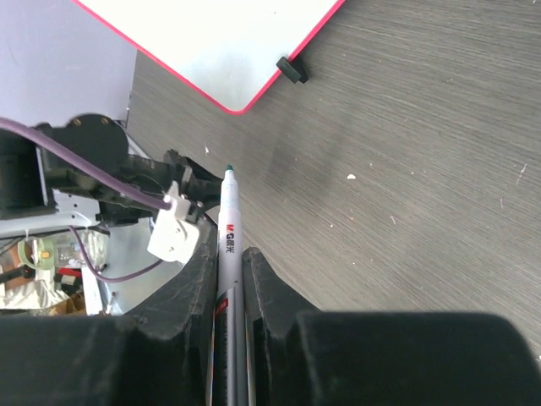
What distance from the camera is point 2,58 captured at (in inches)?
26.41

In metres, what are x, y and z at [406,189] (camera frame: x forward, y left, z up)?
(0.368, -0.131, 0.013)

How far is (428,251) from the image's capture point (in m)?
0.359

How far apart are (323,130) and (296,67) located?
78mm

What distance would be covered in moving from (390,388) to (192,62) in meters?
0.479

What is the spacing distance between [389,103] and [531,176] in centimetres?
13.6

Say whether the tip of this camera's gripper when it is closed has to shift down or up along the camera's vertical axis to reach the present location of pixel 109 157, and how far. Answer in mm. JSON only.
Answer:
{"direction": "up", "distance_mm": 58}

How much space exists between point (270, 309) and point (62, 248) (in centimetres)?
102.7

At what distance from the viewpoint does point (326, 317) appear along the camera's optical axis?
34 millimetres

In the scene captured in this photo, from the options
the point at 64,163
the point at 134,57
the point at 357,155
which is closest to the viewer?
the point at 64,163

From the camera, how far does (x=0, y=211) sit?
0.995 ft

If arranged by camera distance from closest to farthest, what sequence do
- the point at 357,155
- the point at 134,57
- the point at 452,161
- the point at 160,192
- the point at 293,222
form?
the point at 452,161, the point at 160,192, the point at 357,155, the point at 293,222, the point at 134,57

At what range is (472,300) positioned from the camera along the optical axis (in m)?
0.336

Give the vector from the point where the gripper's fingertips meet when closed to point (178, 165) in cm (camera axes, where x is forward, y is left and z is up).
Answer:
(22.9, 8.0, 5.9)

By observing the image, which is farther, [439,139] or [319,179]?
[319,179]

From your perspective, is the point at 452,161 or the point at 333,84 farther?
the point at 333,84

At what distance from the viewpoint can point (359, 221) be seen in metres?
0.409

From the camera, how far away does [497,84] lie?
0.307 m

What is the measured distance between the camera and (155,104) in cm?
72.1

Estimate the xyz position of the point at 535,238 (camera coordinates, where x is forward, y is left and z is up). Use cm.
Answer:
(29.9, -20.4, -2.7)

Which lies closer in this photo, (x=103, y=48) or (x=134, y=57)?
(x=103, y=48)

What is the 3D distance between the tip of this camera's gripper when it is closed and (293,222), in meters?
0.335

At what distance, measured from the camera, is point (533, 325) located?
0.306 meters

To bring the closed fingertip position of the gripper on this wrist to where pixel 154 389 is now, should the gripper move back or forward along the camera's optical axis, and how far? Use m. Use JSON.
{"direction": "back", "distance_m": 0.099}

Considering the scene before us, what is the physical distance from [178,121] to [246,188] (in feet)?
0.723

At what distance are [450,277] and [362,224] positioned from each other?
0.326ft

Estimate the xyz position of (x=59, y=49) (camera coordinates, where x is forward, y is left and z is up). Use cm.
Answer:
(72.9, 44.2, 32.3)
